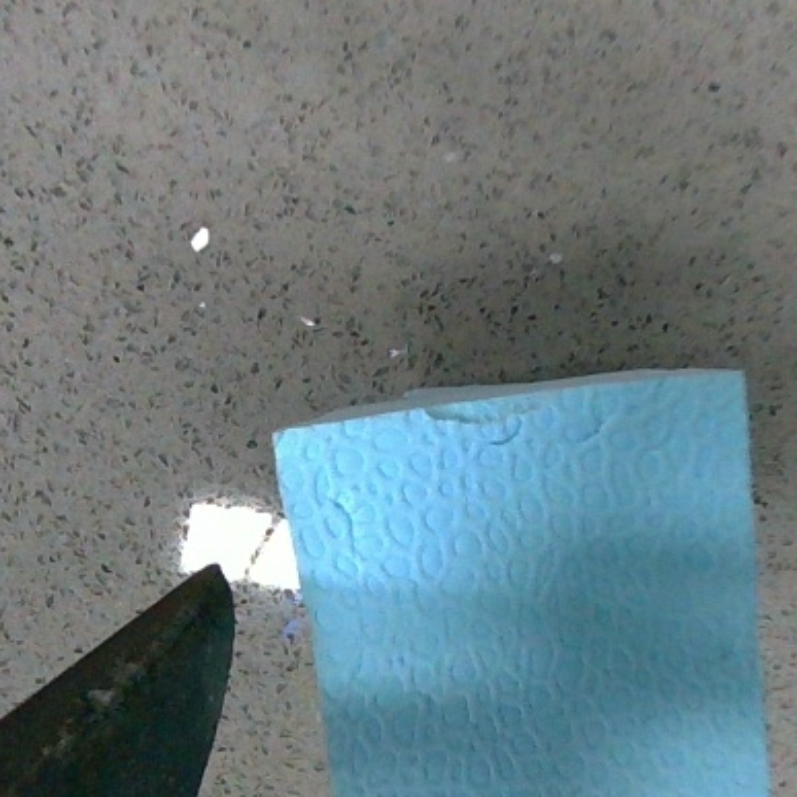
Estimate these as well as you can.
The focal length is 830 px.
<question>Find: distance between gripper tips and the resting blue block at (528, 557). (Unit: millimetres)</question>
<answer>8mm</answer>
